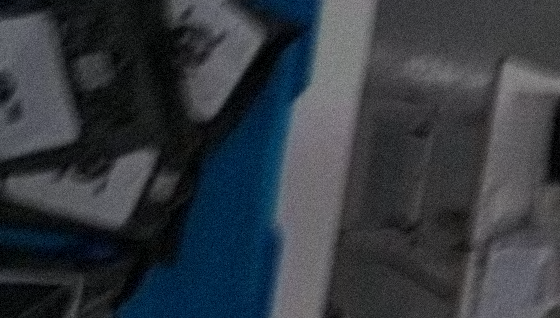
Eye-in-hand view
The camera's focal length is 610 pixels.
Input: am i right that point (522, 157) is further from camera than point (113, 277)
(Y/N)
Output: Y
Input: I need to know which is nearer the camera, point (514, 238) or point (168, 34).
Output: point (168, 34)
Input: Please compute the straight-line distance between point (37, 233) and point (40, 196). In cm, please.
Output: 3.3 centimeters
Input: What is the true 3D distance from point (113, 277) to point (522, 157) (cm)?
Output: 103.2 centimeters
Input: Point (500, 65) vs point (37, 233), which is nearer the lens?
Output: point (37, 233)
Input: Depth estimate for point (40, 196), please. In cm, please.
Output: 28.3 centimeters
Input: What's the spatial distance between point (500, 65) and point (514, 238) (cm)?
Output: 32.3 centimeters
